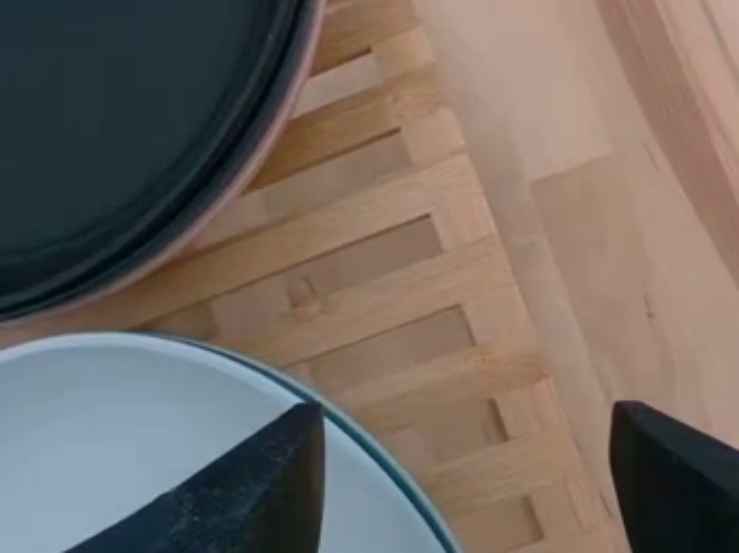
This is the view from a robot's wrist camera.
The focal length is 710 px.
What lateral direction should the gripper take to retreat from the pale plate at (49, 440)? right
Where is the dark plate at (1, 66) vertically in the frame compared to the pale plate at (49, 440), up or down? up
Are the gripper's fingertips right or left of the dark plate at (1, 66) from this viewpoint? right
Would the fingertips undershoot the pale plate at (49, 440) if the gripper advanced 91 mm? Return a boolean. false
